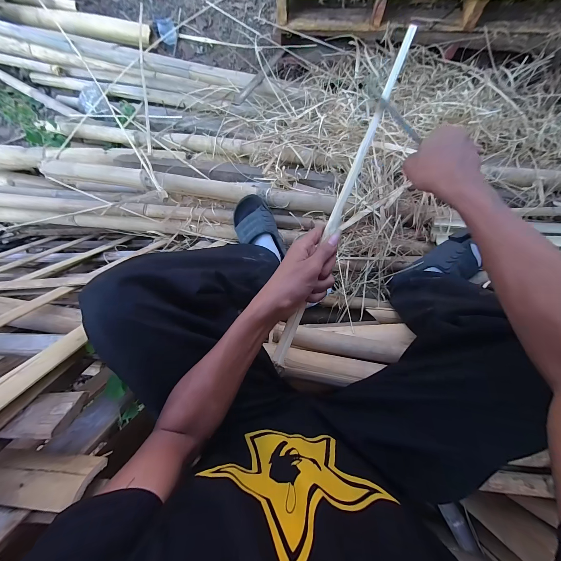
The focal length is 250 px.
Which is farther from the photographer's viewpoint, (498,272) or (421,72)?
(421,72)

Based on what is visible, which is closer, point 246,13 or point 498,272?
point 498,272

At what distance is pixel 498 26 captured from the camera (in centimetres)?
79.6

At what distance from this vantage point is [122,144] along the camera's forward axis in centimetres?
96.6

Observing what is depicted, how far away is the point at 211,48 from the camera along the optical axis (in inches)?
44.53

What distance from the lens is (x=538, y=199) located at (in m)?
0.627

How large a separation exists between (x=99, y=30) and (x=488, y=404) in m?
1.743

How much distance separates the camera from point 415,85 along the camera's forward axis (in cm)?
85.9

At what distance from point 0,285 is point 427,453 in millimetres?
840

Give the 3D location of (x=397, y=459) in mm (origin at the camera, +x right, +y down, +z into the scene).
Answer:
(166, 254, 351)

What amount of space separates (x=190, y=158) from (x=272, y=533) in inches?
36.45

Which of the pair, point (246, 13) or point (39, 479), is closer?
point (39, 479)

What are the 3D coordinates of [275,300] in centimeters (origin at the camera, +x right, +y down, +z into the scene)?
(-0.6, 2.4, 29.5)

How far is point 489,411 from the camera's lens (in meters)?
0.282

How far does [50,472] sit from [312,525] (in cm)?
28.2

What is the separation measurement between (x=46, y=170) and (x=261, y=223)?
681 millimetres

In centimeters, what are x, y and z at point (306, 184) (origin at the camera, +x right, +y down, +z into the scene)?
(7.6, -28.5, 73.4)

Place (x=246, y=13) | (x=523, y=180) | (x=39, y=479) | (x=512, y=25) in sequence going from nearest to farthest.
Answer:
(x=39, y=479), (x=523, y=180), (x=512, y=25), (x=246, y=13)

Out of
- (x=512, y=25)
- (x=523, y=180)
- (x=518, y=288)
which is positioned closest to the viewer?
(x=518, y=288)

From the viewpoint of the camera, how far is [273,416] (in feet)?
1.393

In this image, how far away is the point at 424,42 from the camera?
83.7 centimetres

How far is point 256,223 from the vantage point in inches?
26.00

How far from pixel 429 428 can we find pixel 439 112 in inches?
31.35
